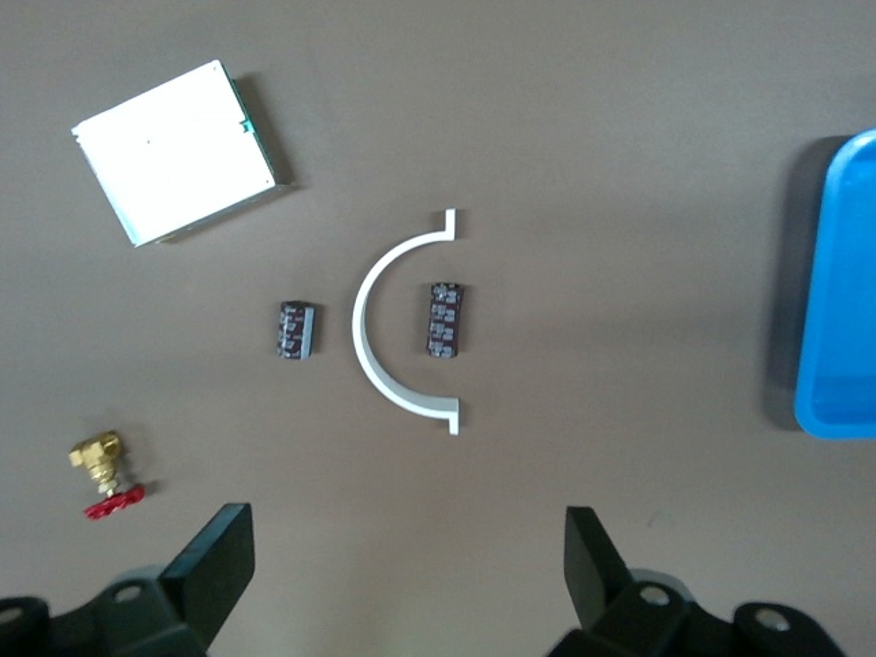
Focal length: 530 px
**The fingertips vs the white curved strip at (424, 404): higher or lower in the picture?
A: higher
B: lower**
B

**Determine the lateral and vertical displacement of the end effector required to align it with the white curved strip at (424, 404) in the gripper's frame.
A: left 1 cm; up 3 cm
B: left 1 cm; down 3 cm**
B

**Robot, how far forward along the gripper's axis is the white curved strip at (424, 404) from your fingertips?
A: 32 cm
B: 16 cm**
A

